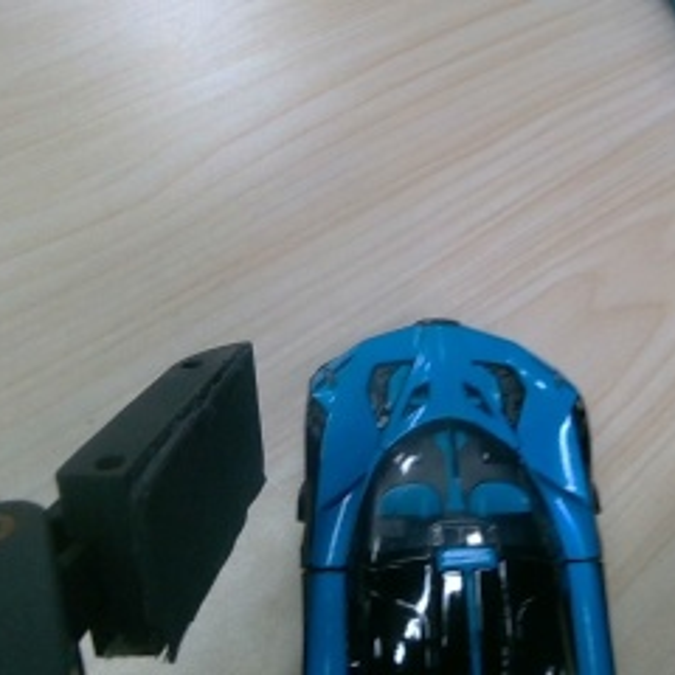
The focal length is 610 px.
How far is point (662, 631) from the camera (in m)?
0.148
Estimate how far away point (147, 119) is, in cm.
19.9
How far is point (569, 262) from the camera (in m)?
0.195
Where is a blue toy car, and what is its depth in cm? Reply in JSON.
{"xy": [454, 577], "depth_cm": 10.2}
